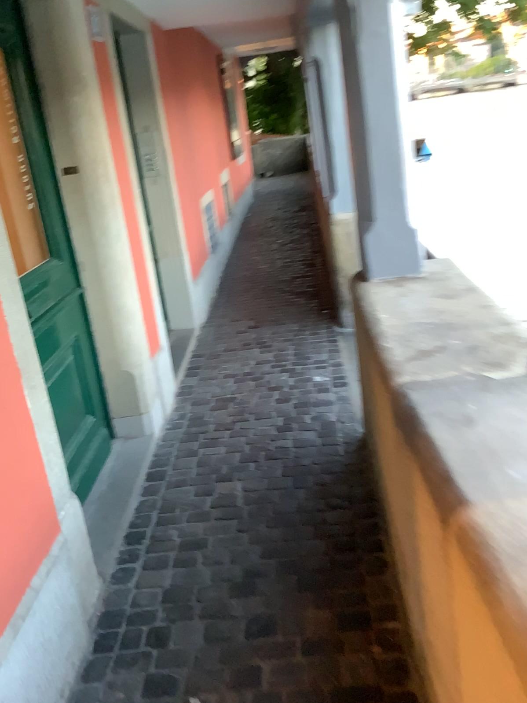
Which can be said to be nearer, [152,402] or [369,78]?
[369,78]

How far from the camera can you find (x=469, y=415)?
1.44 meters

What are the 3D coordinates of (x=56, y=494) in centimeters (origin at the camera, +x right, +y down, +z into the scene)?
(-58, 40, 198)

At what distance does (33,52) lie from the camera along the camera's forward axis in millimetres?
2739

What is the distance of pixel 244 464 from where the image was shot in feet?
9.70

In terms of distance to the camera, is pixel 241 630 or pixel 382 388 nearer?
pixel 382 388

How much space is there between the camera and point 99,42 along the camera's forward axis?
3.00 metres

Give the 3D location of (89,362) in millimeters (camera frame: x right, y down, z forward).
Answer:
(-763, 47, 3093)

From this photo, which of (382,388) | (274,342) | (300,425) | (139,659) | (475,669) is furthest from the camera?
(274,342)

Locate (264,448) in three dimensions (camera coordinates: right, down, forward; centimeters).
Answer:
(0, 42, 308)

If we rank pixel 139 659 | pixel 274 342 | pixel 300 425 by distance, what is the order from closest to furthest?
pixel 139 659 → pixel 300 425 → pixel 274 342

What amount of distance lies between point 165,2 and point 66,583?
10.6 ft

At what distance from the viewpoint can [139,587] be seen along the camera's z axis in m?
2.28

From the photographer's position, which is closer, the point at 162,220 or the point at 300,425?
the point at 300,425

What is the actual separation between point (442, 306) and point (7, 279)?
1.27 metres

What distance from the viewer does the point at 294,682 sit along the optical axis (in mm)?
1807

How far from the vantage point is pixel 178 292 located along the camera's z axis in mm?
4753

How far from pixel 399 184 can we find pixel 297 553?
1.35 m

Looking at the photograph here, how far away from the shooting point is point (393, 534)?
6.87ft

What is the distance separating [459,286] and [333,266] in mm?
2272

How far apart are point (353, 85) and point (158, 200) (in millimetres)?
2304

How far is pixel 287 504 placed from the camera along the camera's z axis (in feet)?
8.60

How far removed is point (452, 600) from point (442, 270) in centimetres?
159
